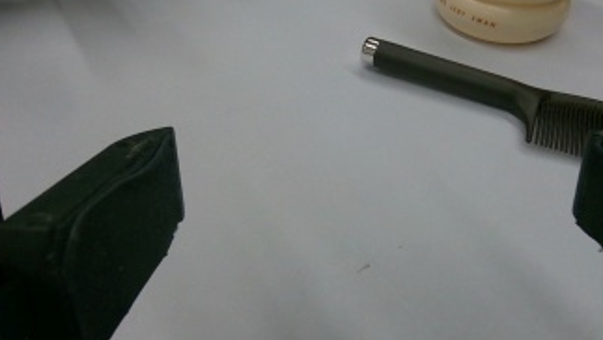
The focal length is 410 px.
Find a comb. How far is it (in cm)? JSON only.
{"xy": [562, 116], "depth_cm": 23.1}
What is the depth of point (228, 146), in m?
0.228
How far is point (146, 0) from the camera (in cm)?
35.4
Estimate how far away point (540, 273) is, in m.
0.174
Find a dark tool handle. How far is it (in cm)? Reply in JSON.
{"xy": [437, 73], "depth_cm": 25.5}
